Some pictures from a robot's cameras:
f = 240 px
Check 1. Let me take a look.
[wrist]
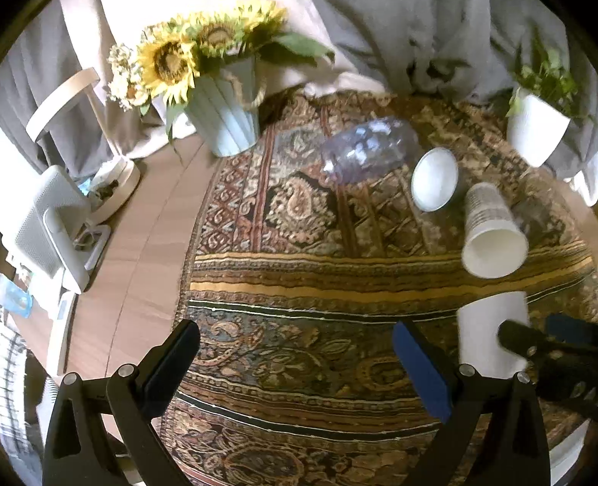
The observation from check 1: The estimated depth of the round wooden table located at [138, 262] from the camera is 281 mm.
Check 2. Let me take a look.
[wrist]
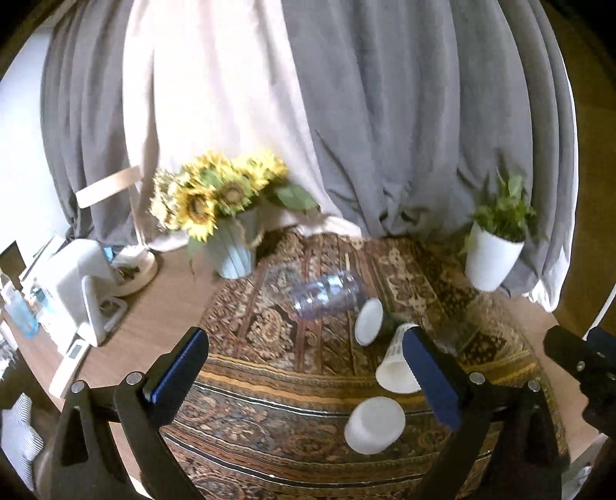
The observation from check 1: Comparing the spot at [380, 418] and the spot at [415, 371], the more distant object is the spot at [380, 418].
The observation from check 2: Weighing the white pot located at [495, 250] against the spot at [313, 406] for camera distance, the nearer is the spot at [313, 406].
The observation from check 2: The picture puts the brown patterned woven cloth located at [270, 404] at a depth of 284 mm.
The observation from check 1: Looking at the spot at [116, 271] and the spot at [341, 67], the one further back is the spot at [341, 67].
